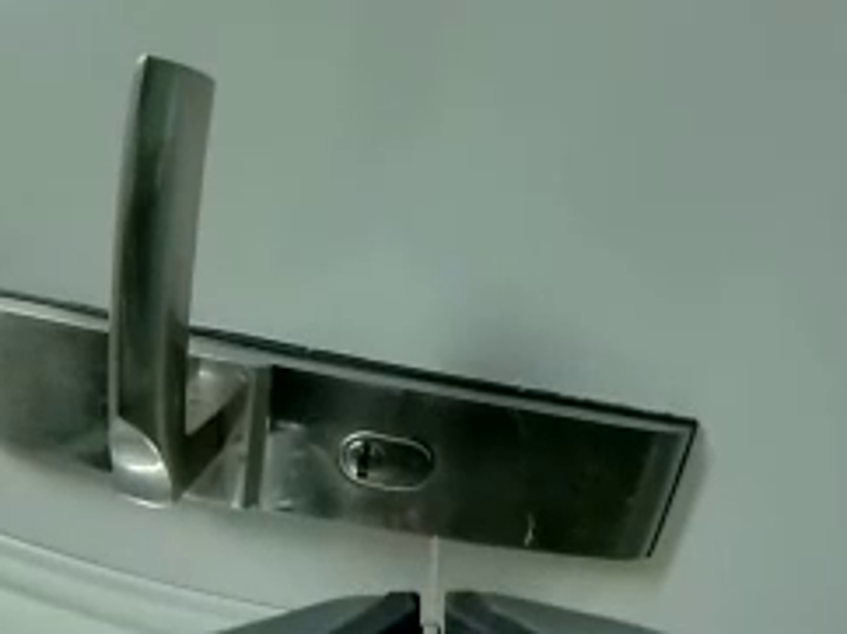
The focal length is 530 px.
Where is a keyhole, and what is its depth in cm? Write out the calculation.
Location: (379, 464)
Opposite edges: (336, 454), (433, 470)
Size in the image = √((433 - 336)² + (470 - 454)²) = 98 px
True size ≈ 3.8 cm
Distance from the camera = focal length · true size / size in the image = 530 · 3.8 / 98 = 20.6 cm
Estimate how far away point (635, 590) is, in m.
0.23
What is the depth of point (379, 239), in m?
0.19
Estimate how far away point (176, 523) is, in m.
0.22
